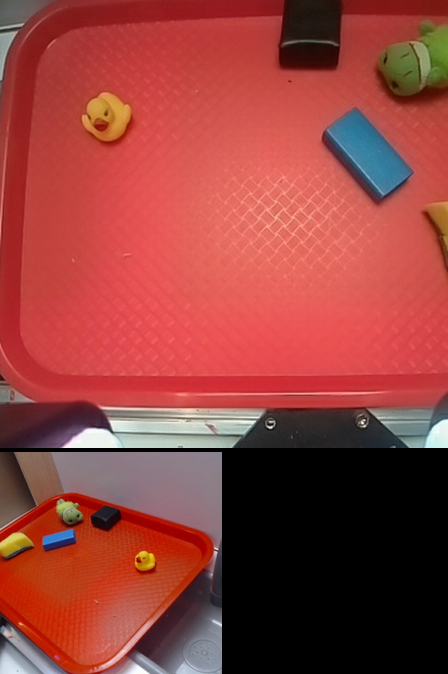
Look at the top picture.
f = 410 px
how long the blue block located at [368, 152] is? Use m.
Approx. 0.061 m.
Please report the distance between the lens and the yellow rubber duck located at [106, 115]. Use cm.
Approx. 28.0 cm.
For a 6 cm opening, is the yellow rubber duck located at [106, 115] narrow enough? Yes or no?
Yes.
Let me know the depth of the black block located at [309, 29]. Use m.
Approx. 0.278 m.
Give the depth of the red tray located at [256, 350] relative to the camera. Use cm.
Approx. 28.4 cm.
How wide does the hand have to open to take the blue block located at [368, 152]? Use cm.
Approx. 3.2 cm.
